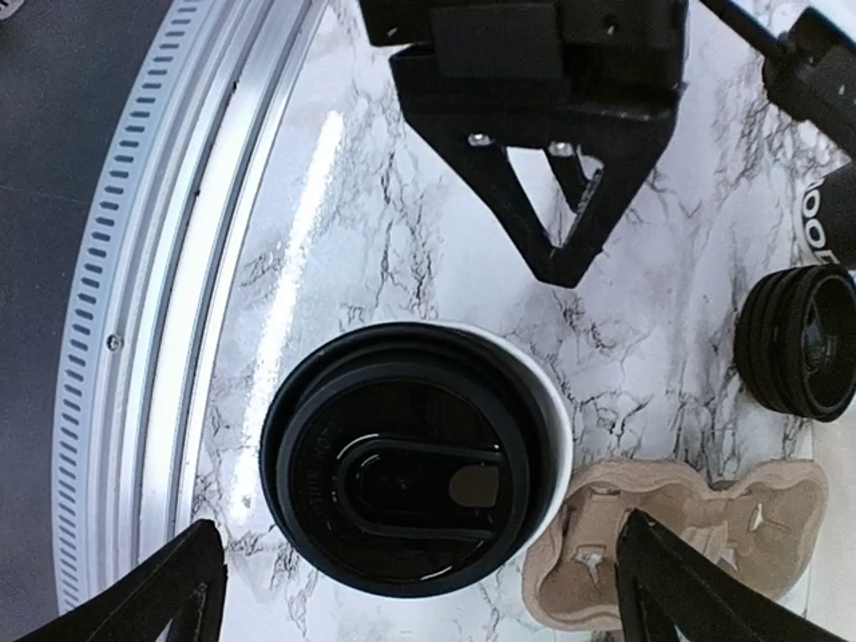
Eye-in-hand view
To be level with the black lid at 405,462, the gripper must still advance 1.3 inches.
